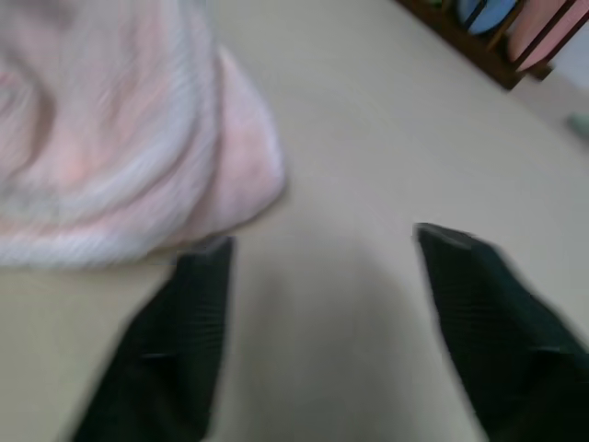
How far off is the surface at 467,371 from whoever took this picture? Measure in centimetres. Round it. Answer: Approximately 8 cm.
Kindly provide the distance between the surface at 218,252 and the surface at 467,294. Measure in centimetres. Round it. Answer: Approximately 6 cm.
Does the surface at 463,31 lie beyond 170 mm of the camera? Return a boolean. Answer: True
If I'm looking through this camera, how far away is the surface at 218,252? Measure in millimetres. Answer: Approximately 88 mm.
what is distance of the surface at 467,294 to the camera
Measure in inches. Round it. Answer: Approximately 3 in.
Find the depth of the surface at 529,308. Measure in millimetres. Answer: Approximately 65 mm.
